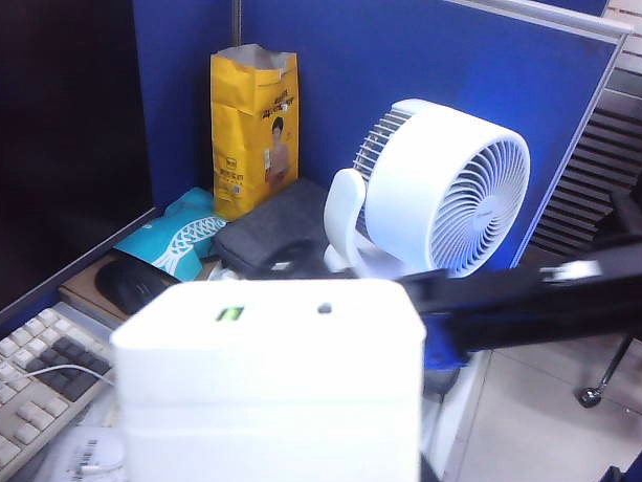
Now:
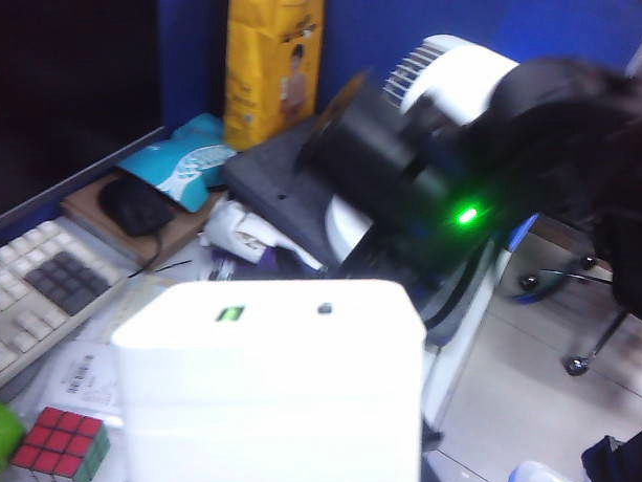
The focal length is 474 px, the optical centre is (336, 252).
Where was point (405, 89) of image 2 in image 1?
[378, 153]
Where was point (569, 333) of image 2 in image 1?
[578, 364]
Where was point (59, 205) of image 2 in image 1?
[57, 292]
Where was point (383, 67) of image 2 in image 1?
[359, 132]
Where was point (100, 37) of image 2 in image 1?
[89, 135]
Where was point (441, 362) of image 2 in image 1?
[445, 411]
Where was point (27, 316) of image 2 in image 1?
[29, 407]
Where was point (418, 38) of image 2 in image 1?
[387, 104]
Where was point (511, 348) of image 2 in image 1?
[522, 386]
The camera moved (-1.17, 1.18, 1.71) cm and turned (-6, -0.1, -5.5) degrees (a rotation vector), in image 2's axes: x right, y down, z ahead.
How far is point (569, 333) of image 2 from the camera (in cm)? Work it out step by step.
In image 1: (578, 364)
Lens distortion: small
Without the rotation = (578, 364) rotated by (6, 0.1, 5.5) degrees = (565, 335)
Parallax in x = 565 − 569 = -4 px, too small to triangulate
Estimated depth ≈ 188.4 cm
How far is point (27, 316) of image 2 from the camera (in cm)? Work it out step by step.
In image 1: (29, 407)
Lens distortion: small
Without the rotation = (29, 407) rotated by (6, 0.1, 5.5) degrees = (27, 325)
Parallax in y = 325 − 316 = 9 px, too small to triangulate
Estimated depth ≈ 54.5 cm
